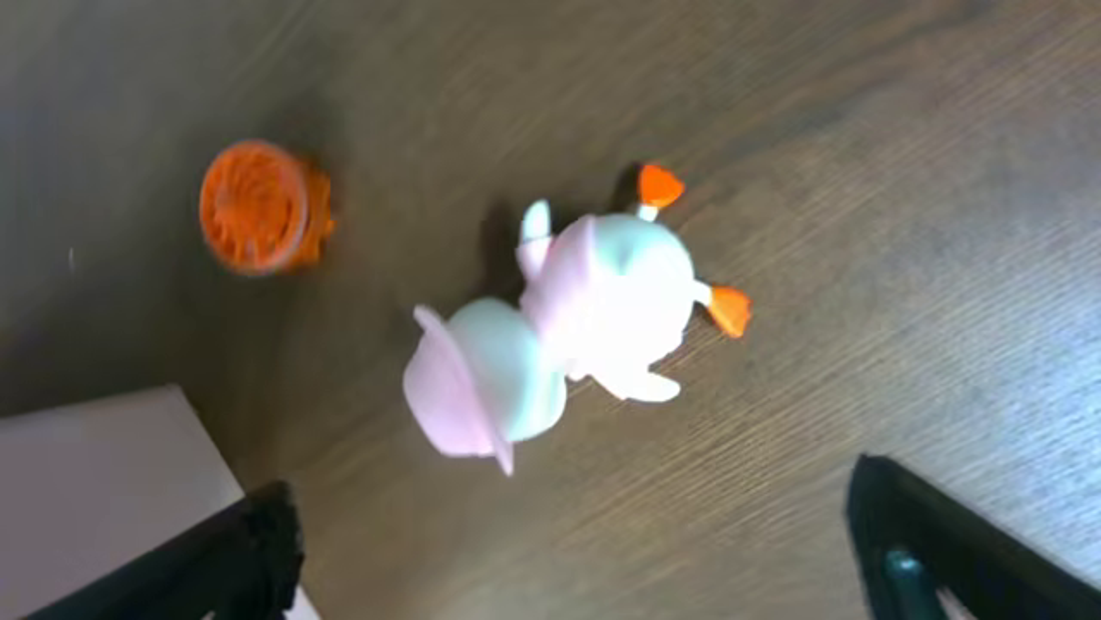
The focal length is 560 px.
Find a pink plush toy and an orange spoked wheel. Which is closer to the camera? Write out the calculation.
Pink plush toy: pixel (613, 291), depth ≈ 17.1 cm
Orange spoked wheel: pixel (265, 221), depth ≈ 22.6 cm
Compare the depths: 17.1 < 22.6
Answer: pink plush toy
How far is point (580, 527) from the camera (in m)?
0.225
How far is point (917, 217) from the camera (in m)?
0.188
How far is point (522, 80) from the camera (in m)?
0.219
